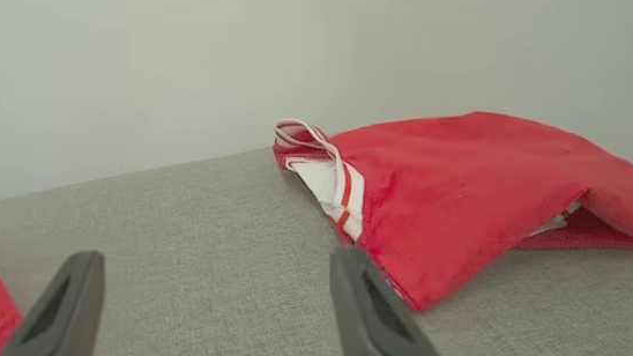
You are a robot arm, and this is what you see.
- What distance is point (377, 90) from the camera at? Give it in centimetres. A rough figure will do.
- 69 centimetres
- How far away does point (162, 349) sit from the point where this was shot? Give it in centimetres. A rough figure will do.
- 25 centimetres
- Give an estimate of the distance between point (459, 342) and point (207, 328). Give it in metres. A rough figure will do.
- 0.12 metres
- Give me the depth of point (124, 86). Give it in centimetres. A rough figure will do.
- 60 centimetres
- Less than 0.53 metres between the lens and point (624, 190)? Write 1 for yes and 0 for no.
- 1
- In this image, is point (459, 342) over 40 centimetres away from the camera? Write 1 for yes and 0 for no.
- 0
